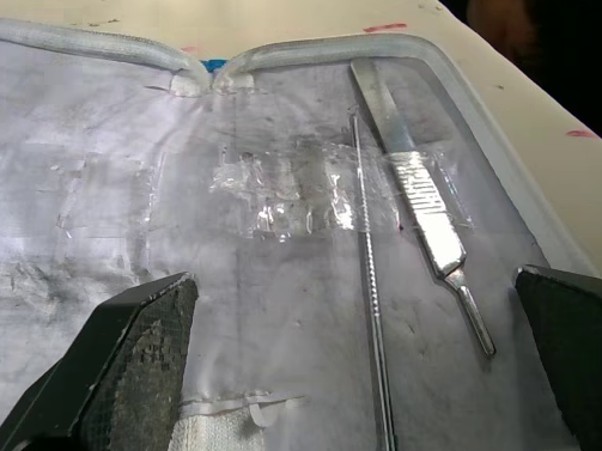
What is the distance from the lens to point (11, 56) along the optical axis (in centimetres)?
16.1

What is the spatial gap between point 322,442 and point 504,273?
0.055 meters

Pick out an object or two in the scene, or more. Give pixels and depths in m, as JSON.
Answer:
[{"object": "thin probe", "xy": [371, 310], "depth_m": 0.097}, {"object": "flat handle", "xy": [426, 201], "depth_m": 0.119}]

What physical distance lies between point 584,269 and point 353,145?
67 mm

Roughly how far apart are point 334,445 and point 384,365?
1.8 centimetres

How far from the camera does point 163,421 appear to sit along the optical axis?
77 mm

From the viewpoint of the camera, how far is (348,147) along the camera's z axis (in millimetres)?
134

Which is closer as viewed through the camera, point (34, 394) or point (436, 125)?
point (34, 394)

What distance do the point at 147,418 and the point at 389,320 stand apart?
49 mm

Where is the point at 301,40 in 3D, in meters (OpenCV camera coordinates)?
(0.000, -0.069, 0.176)

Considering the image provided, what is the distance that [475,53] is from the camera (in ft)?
0.613

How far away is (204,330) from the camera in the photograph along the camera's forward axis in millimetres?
93

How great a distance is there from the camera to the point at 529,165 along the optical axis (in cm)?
13.7

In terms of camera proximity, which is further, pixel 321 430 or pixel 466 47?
pixel 466 47

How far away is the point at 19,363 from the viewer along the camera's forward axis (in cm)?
8.6

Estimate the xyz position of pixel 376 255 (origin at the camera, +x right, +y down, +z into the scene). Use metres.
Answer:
(0.017, 0.007, 0.107)

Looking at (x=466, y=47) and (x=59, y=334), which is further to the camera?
(x=466, y=47)

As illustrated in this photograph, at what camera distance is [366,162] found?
12.9cm
